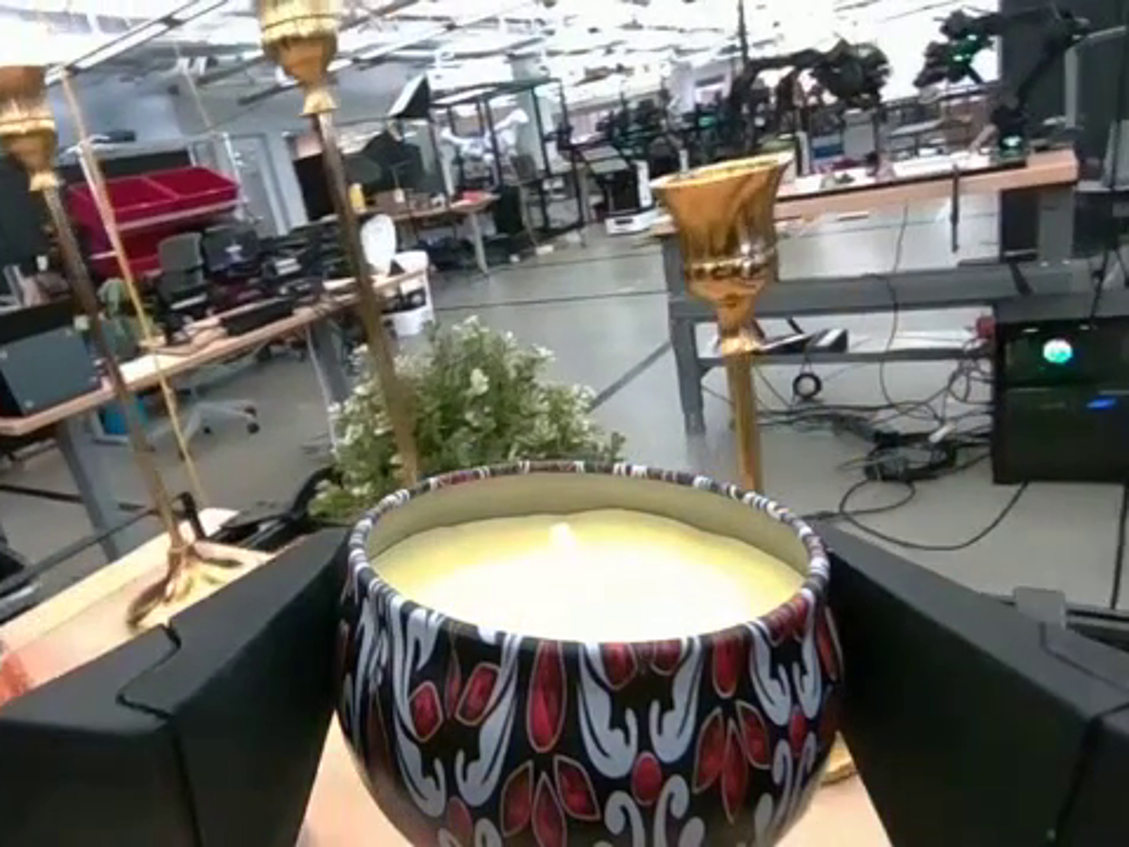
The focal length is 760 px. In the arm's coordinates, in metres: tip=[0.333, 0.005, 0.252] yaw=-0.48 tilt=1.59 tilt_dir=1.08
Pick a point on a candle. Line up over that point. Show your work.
Candle: at (610, 575)
Where the gripper would land: (568, 556)
Gap right in the picture ~ 0.005 m
Gap up in the picture ~ -0.010 m
Picture right, in the arm's axes = (cos(yaw), sin(yaw)) = (cos(-0.48), sin(-0.48)) = (0.887, -0.462)
Picture up, in the arm's axes = (-sin(yaw), cos(yaw)) = (0.462, 0.887)
Move = gap right * picture right + gap up * picture up = 0.005 * (0.887, -0.462) + (-0.010) * (0.462, 0.887) = (0.000, -0.011) m
New position = tip + move = (0.333, 0.005) + (0.000, -0.011) = (0.333, -0.006) m
Distance to move = sqrt(0.000**2 + (-0.011)**2) = 0.011 m
Lined up before the move (within 0.02 m)? 0.011 < 0.02, so yes
